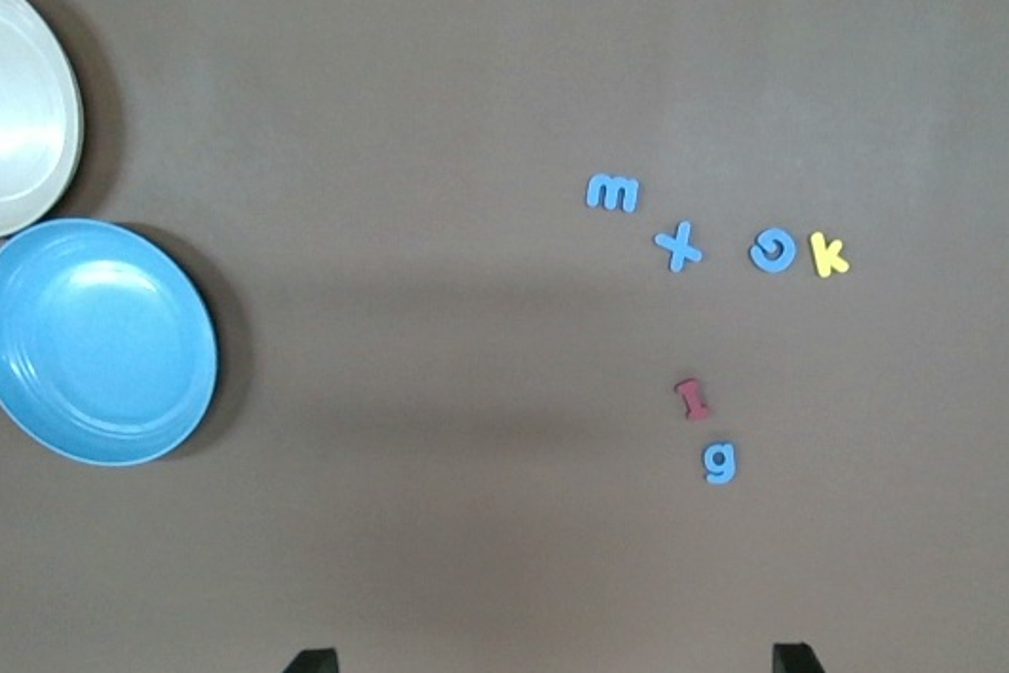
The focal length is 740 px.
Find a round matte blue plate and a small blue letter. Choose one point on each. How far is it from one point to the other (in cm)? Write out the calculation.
Round matte blue plate: pixel (105, 352), depth ≈ 59.8 cm
Small blue letter: pixel (774, 251), depth ≈ 55.1 cm
Difference in the image plane ≈ 54.2 cm
Depth difference = 59.8 − 55.1 = 4.7 cm
Total distance = √(difference in the image plane² + depth difference²) = √(54.2² + 4.7²) = 54.4 cm
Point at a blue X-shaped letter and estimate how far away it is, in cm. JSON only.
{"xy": [681, 248], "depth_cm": 55.4}
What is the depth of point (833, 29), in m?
0.517
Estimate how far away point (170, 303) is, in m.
0.583
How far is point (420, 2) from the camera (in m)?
0.529
